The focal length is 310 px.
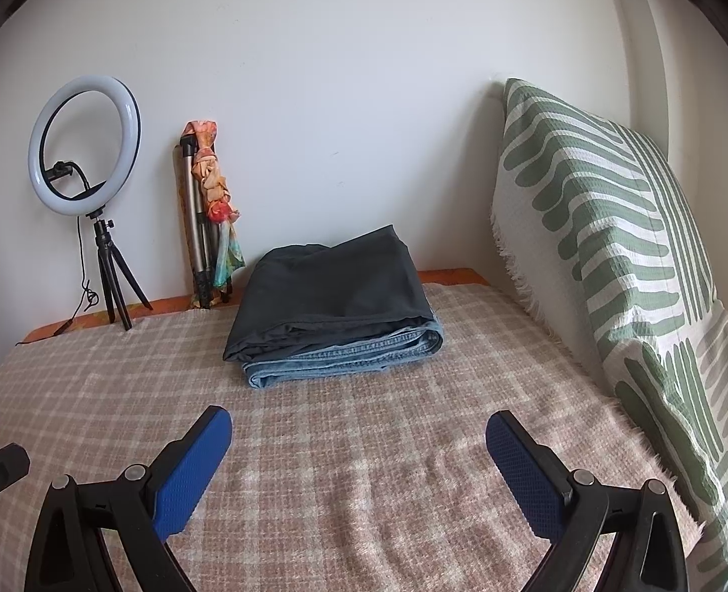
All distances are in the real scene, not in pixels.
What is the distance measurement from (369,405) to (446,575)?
0.19 meters

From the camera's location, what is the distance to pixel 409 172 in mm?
536

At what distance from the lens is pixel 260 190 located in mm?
499

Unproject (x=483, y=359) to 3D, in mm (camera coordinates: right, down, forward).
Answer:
(151, 79, 365)

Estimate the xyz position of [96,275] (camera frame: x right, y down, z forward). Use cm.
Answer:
(-57.2, -5.8, 48.0)

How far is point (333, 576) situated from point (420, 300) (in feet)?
0.96

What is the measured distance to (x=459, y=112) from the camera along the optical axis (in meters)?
0.49

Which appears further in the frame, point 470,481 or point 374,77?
point 374,77

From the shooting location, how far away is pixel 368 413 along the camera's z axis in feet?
0.97

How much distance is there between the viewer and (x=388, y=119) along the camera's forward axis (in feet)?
1.59

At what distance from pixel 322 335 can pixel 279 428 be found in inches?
4.40

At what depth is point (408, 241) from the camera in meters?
0.60

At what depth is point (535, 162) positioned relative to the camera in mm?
434

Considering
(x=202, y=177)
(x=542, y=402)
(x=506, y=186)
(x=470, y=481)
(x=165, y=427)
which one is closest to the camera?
(x=470, y=481)

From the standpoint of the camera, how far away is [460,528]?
0.591 feet

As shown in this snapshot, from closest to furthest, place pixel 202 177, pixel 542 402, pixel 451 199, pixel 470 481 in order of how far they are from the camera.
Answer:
1. pixel 470 481
2. pixel 542 402
3. pixel 202 177
4. pixel 451 199

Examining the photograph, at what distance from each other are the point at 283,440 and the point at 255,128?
47.5 cm

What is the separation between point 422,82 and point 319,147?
0.747 ft

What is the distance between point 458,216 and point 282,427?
505mm

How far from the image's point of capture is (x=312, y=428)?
10.86 inches

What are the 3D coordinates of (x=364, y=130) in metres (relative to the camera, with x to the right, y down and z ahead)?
(0.001, -0.290, 0.487)

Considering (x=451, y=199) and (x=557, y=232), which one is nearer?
(x=557, y=232)

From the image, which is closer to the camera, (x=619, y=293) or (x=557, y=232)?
(x=619, y=293)
